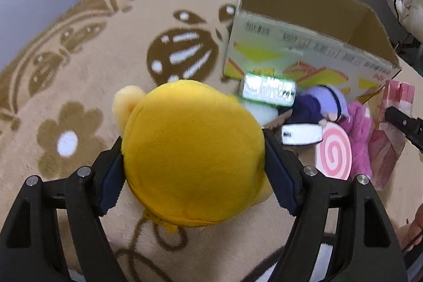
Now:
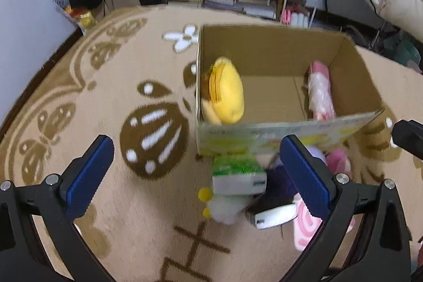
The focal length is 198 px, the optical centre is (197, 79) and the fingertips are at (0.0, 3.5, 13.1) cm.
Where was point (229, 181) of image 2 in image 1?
[258, 83]
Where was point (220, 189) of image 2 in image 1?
[247, 92]
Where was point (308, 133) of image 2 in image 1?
[332, 64]
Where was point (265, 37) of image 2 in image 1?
out of view
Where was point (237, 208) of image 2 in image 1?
[262, 119]
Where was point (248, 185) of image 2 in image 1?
[276, 92]
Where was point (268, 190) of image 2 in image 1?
[295, 110]
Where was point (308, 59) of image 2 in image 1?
[335, 20]
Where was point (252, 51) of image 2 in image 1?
out of view
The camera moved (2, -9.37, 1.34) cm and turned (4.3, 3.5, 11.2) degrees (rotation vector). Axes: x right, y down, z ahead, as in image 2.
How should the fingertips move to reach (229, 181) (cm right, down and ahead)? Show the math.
Match in image 1: (258, 83)
Lens distortion: too large to triangulate
Estimated depth ≈ 17.5 cm
Right of the camera ≈ 3.2 cm
Down from the camera ≈ 10.0 cm
From the fingertips = (right, down, depth) − fingertips = (3.2, 10.0, 17.5) − (0.0, 3.5, 13.1) = (3.2, 6.5, 4.4) cm
Between the fingers? no
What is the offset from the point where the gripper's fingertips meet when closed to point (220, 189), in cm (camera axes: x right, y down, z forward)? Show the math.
Match in image 1: (247, 92)
Lens distortion: too large to triangulate
Estimated depth ≈ 17.5 cm
Right of the camera ≈ 2.3 cm
Down from the camera ≈ 11.0 cm
From the fingertips = (right, down, depth) − fingertips = (2.3, 11.0, 17.5) − (0.0, 3.5, 13.1) = (2.3, 7.5, 4.4) cm
Between the fingers? no
